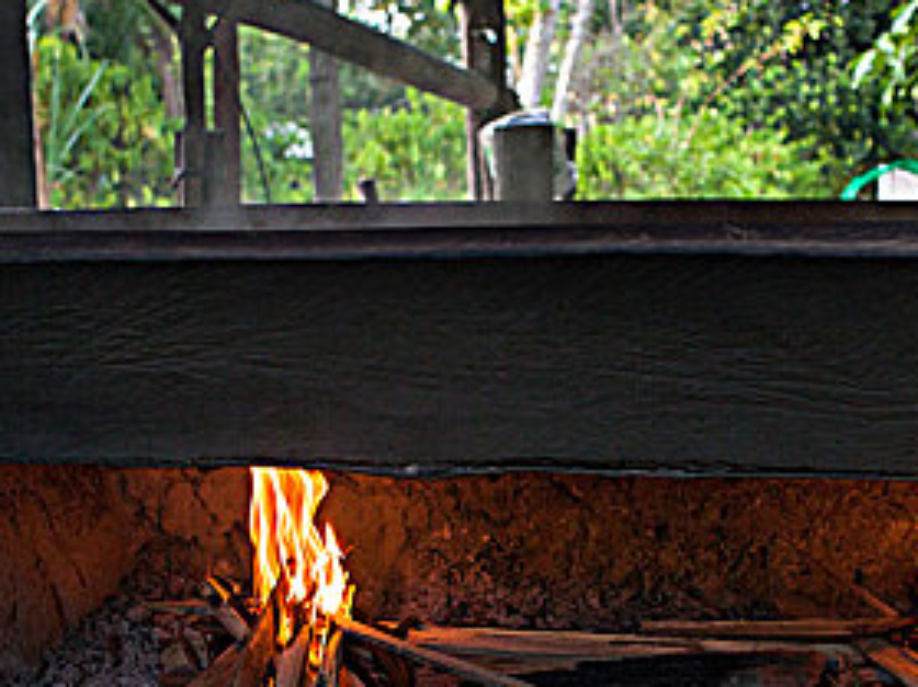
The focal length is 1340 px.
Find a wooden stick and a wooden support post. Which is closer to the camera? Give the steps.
Wooden stick: at (597, 645), depth ≈ 163.8 cm
Wooden support post: at (192, 110), depth ≈ 329.9 cm
Depths: 163.8 < 329.9
Closer to the camera: wooden stick
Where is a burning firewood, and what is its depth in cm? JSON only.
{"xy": [459, 668], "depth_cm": 160.1}
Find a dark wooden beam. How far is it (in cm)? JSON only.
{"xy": [245, 1], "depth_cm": 306.8}
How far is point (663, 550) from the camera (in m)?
1.723
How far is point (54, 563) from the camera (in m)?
1.681
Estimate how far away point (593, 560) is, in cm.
173.1
